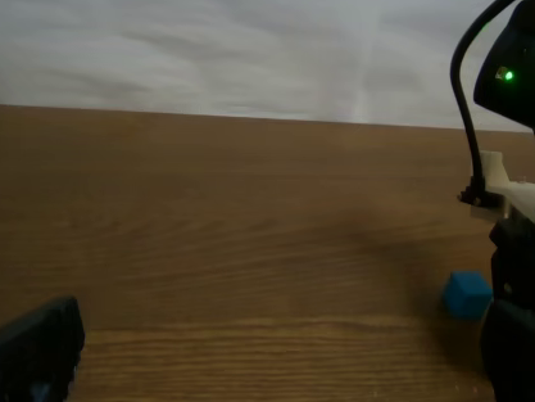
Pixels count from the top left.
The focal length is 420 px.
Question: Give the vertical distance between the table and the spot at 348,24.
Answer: Approximately 15.1 centimetres

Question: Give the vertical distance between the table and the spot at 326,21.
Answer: Approximately 15.2 centimetres

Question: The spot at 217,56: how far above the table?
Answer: Approximately 8.8 centimetres

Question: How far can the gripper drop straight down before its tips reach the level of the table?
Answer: Approximately 17.7 centimetres

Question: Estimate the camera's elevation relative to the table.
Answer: Approximately 25.6 centimetres

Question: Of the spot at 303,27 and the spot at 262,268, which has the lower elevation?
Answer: The spot at 262,268

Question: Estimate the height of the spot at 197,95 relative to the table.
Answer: Approximately 2.8 centimetres

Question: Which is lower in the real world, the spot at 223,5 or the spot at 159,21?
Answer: The spot at 159,21

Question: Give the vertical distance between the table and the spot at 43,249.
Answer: Approximately 0.0 centimetres

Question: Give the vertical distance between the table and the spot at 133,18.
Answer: Approximately 13.1 centimetres

